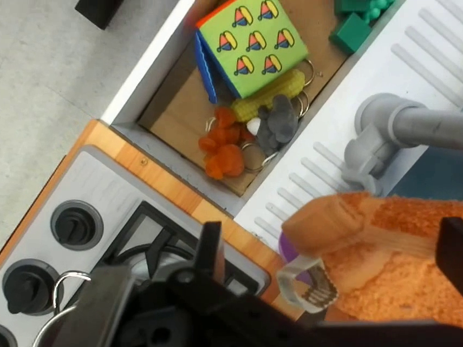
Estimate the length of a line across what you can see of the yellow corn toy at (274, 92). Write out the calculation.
True span ≈ 8.2 cm
Endpoints: (234, 115), (305, 76)
Span in pixels = sqrt((305 - 234)^2 + (115 - 76)^2) = 81 px
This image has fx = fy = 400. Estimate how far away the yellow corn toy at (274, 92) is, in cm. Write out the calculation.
Depth = focal length * true span / span in pixels = 400 * 8.2 / 81 = 40.5 cm
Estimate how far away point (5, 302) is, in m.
0.39
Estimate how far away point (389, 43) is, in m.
0.34
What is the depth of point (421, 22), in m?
0.34
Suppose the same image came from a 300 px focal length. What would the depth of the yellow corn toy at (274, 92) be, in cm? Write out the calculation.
Depth = focal length * true span / span in pixels = 300 * 8.2 / 81 = 30.4 cm
